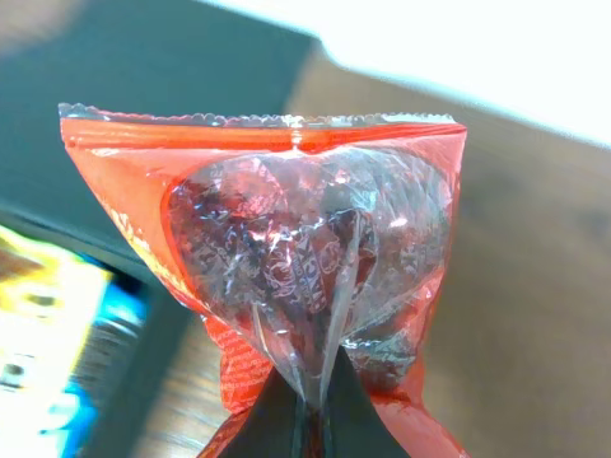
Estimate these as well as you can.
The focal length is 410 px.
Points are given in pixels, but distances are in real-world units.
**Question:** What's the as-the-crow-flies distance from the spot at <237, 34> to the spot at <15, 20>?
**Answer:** approx. 18.2 cm

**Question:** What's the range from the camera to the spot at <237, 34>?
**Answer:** approx. 34.1 cm

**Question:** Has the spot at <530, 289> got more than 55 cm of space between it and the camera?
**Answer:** no

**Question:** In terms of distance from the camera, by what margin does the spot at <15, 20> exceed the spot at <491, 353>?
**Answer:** approx. 6.8 cm

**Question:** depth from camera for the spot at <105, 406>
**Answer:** approx. 21.7 cm

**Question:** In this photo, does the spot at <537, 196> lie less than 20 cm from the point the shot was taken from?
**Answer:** no

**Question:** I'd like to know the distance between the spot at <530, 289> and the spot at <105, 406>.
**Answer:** approx. 27.5 cm

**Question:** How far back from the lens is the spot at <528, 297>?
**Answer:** approx. 28.2 cm

